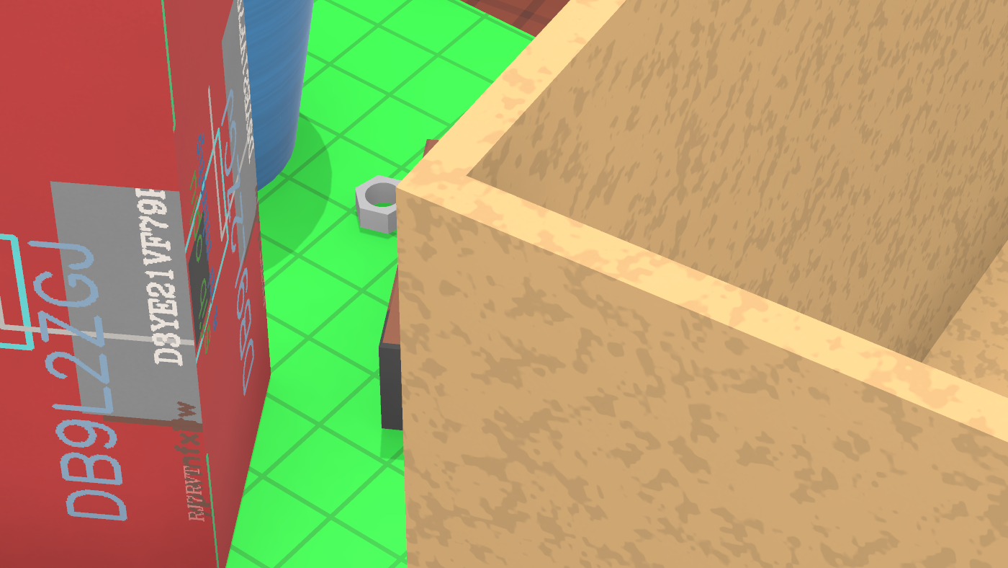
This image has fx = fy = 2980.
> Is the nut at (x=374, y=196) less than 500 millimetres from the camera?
no
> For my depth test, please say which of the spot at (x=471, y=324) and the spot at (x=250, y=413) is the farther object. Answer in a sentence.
Looking at the spot at (x=471, y=324) and the spot at (x=250, y=413), the one further back is the spot at (x=250, y=413).
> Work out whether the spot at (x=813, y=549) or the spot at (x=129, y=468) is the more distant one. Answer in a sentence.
Measured from the camera, the farther of the spot at (x=813, y=549) and the spot at (x=129, y=468) is the spot at (x=129, y=468).
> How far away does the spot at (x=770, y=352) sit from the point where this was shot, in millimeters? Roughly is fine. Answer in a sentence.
The scene depth at the spot at (x=770, y=352) is 407 millimetres.
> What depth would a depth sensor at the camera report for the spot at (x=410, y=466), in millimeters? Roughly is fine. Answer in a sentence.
The spot at (x=410, y=466) lies at roughly 468 millimetres from the camera.
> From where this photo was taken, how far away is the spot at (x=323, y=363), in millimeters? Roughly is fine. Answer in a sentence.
The distance between the lens and the spot at (x=323, y=363) is 707 millimetres.
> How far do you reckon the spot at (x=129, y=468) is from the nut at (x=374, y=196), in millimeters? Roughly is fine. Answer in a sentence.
As the crow flies, the spot at (x=129, y=468) to the nut at (x=374, y=196) is 139 millimetres.
